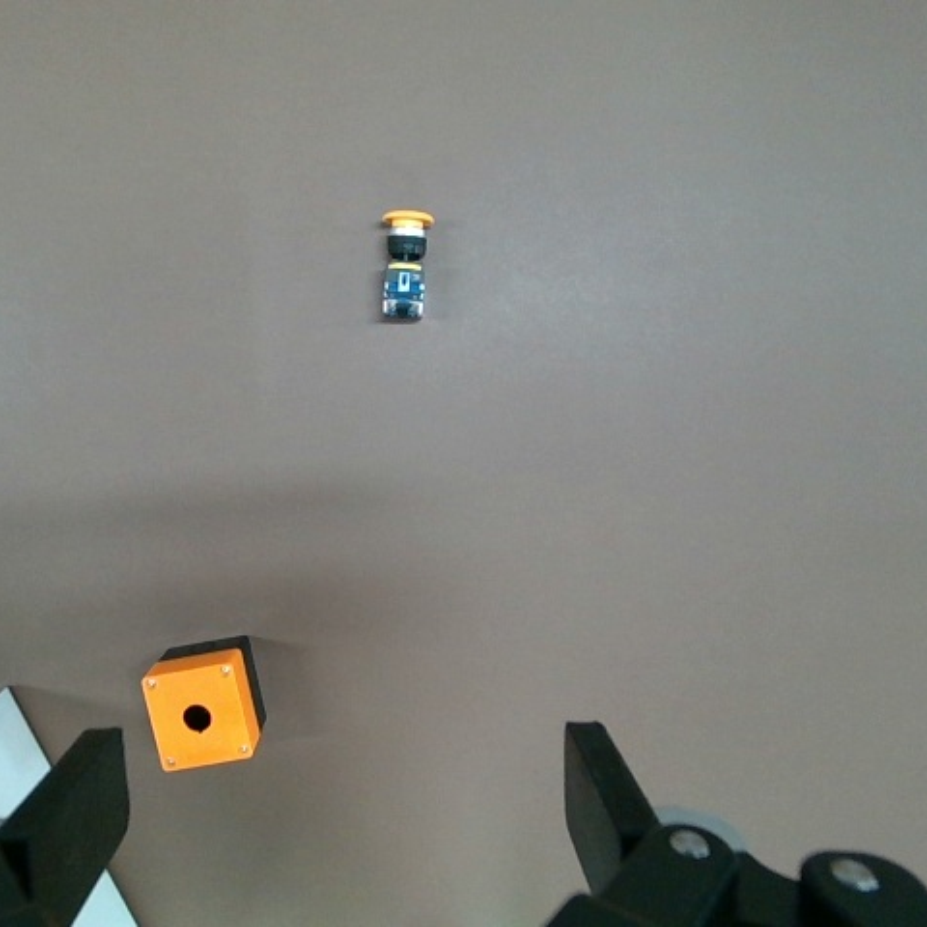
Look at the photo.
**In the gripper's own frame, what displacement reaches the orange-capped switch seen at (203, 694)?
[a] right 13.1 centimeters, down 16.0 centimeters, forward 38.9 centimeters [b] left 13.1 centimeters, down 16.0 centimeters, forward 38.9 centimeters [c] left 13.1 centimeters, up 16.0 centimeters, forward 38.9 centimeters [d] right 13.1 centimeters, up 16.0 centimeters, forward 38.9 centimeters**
[b] left 13.1 centimeters, down 16.0 centimeters, forward 38.9 centimeters

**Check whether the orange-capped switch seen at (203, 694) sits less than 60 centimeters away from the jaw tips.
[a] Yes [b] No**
[a] Yes

